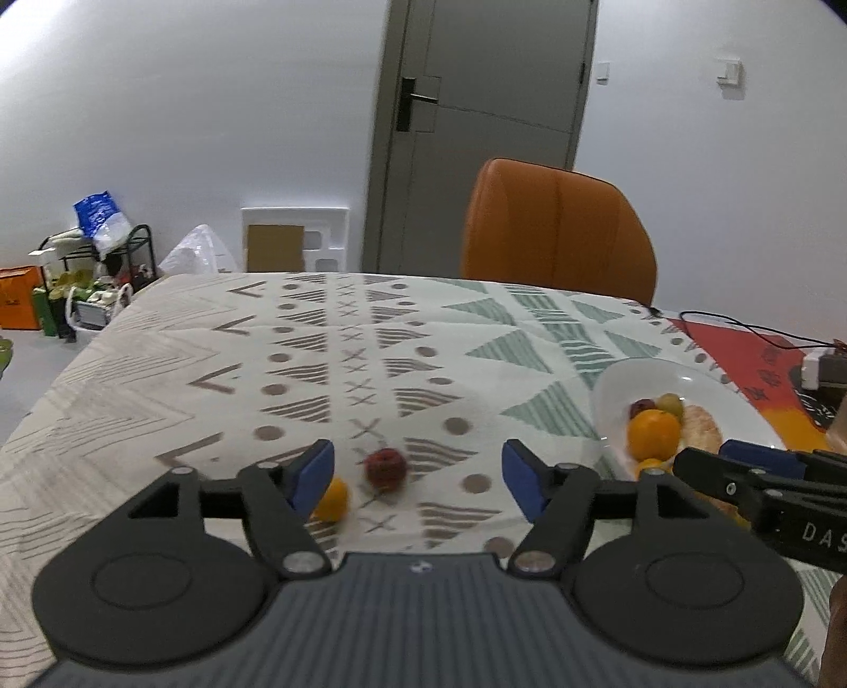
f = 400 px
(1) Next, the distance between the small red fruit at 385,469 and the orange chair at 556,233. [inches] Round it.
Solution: 28
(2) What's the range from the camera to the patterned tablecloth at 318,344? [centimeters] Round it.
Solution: 34
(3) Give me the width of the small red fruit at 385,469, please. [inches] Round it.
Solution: 1
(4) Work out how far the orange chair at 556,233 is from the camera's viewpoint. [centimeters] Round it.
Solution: 77
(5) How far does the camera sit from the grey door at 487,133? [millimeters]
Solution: 1473
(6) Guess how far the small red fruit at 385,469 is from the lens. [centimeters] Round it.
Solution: 22
